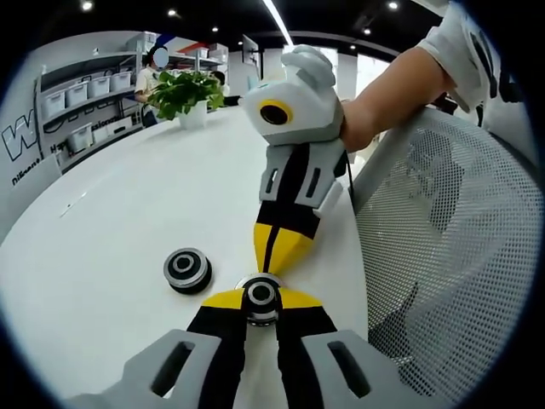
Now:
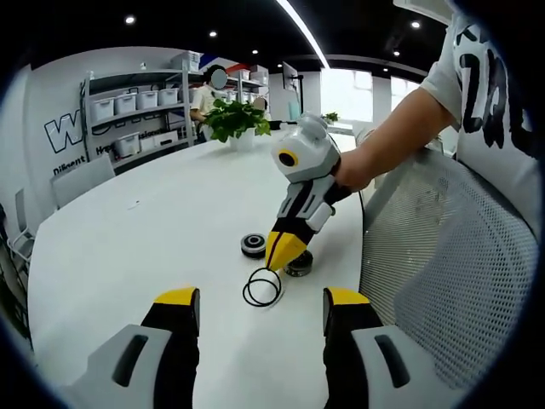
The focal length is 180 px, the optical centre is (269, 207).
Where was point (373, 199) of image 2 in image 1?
[361, 177]
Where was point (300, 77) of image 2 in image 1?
[261, 50]
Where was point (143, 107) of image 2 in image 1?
[94, 95]
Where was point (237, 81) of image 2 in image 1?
[194, 60]
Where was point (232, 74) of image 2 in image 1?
[190, 53]
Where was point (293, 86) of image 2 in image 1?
[253, 60]
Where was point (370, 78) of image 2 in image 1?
[335, 55]
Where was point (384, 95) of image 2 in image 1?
[350, 72]
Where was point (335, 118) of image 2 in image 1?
hidden
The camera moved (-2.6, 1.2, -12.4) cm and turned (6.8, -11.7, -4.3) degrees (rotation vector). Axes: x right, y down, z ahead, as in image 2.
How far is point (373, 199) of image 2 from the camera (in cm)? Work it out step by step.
In image 1: (361, 177)
Lens distortion: too large to triangulate
Depth ≈ 36.6 cm
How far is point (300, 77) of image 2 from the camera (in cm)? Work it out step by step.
In image 1: (261, 50)
Lens distortion: too large to triangulate
Depth ≈ 180.5 cm
